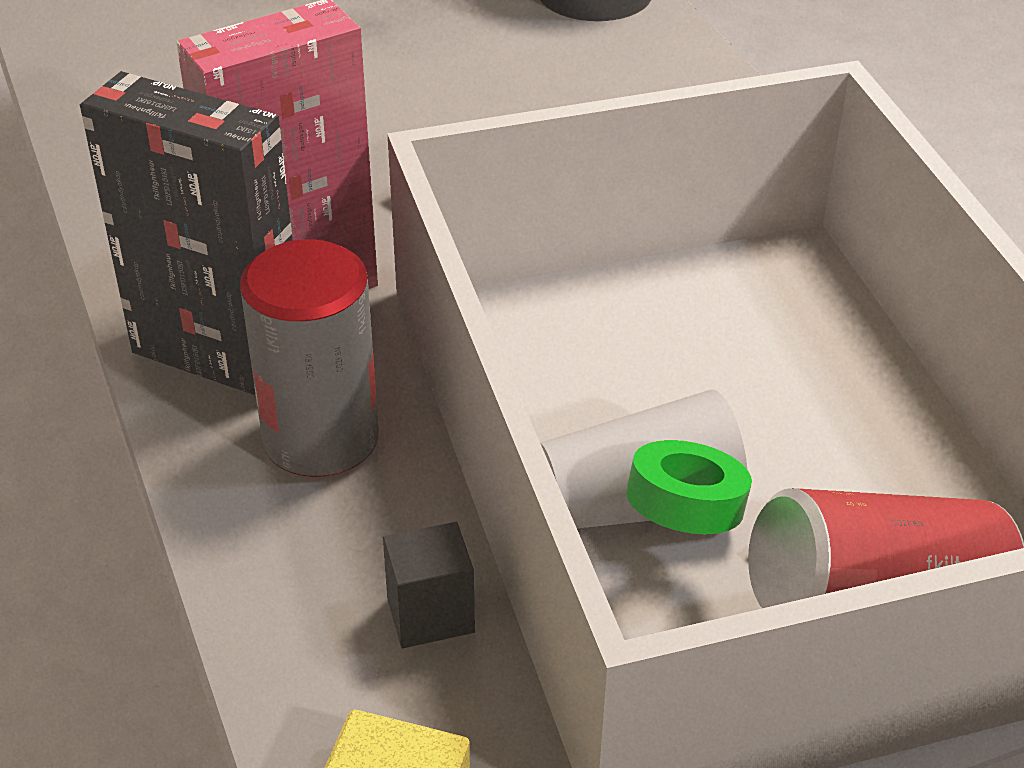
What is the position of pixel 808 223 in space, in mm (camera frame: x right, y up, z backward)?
(197, 106, -1043)

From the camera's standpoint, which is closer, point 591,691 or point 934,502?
point 591,691

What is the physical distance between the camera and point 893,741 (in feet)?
2.424

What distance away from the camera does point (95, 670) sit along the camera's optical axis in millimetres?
1562

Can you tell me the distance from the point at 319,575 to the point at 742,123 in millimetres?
386

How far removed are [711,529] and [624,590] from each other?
80 millimetres

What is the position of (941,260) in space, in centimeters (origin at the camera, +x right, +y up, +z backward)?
(24.6, 7.1, -89.9)

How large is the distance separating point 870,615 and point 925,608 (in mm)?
27

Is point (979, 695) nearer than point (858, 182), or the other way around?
point (979, 695)

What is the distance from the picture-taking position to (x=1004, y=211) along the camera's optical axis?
7.004 feet

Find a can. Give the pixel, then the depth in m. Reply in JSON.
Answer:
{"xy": [311, 356], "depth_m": 0.812}

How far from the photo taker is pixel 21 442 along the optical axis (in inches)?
70.79

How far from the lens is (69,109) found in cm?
115.1

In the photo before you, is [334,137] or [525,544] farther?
[334,137]

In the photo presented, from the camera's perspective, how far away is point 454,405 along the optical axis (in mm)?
867

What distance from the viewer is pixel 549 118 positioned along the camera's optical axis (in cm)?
92.9

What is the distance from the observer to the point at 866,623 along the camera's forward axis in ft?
2.184

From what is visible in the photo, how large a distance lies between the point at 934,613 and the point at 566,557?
0.160 metres
